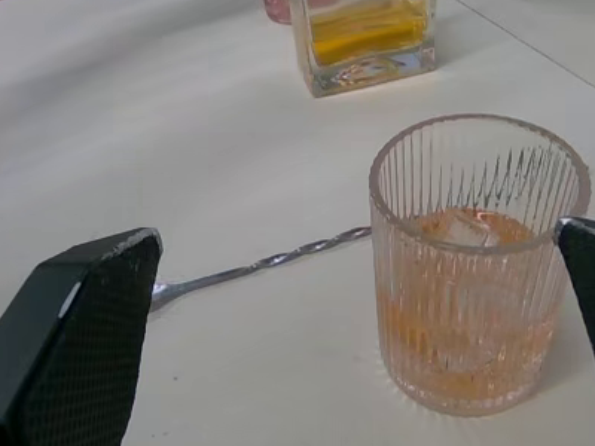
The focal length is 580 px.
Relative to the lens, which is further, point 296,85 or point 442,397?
point 296,85

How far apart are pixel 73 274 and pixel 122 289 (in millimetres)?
11

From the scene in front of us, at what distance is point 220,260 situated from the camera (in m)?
0.296

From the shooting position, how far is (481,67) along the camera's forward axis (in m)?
0.403

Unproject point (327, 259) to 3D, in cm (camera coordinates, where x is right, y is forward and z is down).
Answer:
(1.5, 28.9, 1.8)

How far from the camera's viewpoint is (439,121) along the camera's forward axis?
0.207 m

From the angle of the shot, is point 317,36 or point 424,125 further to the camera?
point 317,36

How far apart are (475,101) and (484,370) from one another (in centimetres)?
22.1

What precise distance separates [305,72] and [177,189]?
0.422ft

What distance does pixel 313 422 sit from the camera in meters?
0.230

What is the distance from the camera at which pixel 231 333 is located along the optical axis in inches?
10.38

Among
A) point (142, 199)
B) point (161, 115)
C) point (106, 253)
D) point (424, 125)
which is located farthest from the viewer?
point (161, 115)

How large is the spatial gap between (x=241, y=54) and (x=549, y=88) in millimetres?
225

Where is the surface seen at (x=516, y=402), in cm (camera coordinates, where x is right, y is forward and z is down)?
(8.4, 22.5, 6.9)

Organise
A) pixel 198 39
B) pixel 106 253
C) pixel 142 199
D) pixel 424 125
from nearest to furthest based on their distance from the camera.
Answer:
pixel 106 253
pixel 424 125
pixel 142 199
pixel 198 39

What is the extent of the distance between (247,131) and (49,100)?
0.541 ft

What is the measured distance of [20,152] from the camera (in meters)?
0.385

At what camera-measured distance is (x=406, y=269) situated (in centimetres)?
18.7

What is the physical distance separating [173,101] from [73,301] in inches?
14.19

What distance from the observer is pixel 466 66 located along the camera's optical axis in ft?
1.329

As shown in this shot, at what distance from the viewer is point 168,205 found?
0.330 m

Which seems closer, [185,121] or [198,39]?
[185,121]

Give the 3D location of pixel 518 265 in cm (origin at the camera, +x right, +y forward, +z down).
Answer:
(6.3, 16.6, 1.2)
